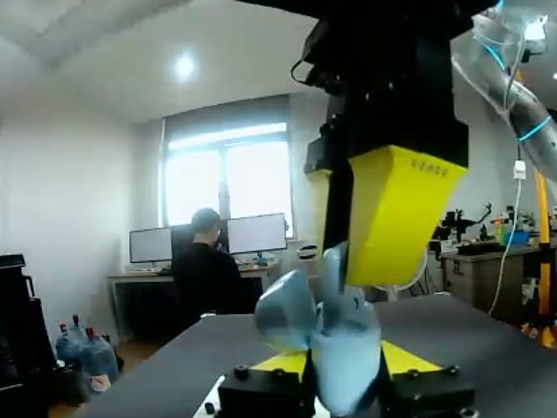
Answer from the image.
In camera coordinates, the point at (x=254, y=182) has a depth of 10.1 feet.
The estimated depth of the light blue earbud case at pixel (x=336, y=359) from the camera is 0.3 feet.
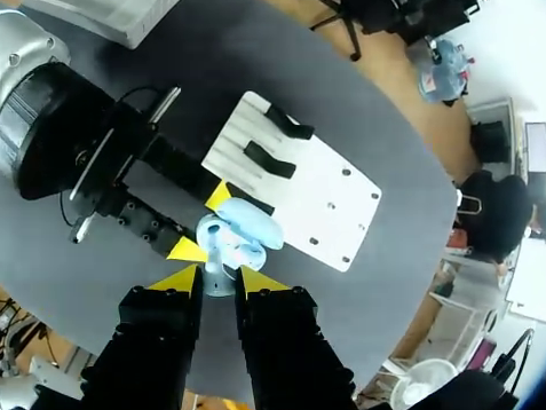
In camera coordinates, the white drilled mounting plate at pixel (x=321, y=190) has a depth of 1.2 feet.
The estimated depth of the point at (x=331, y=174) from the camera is 1.2 feet.
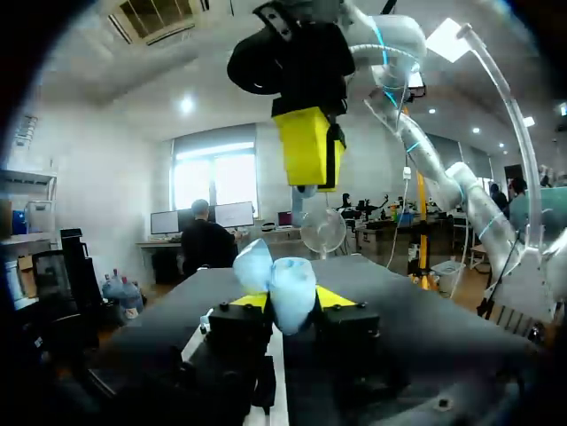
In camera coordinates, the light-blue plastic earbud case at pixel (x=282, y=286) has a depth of 0.3 feet.
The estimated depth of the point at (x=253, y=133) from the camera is 9.1 feet.
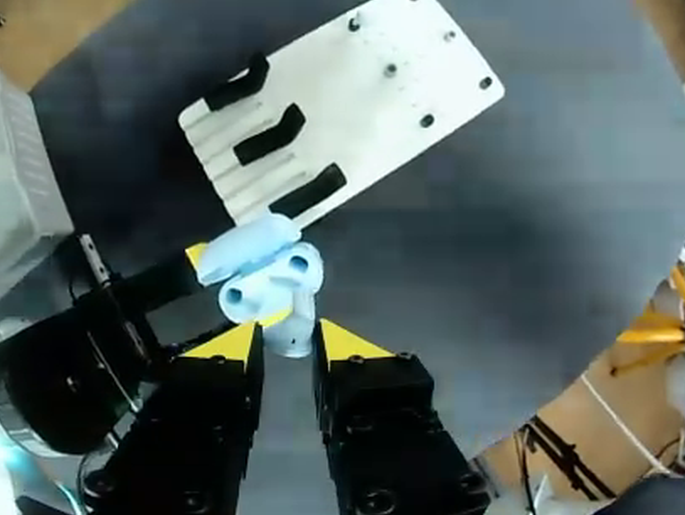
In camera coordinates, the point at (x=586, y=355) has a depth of 1.1 feet.
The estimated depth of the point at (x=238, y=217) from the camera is 1.0 feet.
